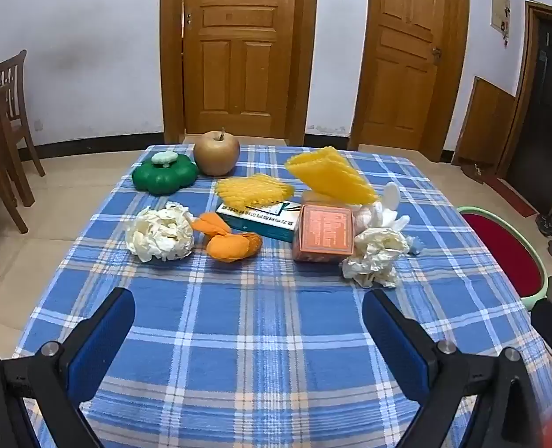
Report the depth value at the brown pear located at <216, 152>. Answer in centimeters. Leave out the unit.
36.1
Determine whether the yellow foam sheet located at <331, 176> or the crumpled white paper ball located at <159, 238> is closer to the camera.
crumpled white paper ball
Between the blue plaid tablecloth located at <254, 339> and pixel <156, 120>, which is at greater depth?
pixel <156, 120>
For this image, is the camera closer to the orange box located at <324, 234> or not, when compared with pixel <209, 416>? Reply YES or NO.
NO
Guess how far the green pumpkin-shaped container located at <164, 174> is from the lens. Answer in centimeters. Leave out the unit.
33.5
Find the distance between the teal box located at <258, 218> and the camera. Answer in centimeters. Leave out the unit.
29.0
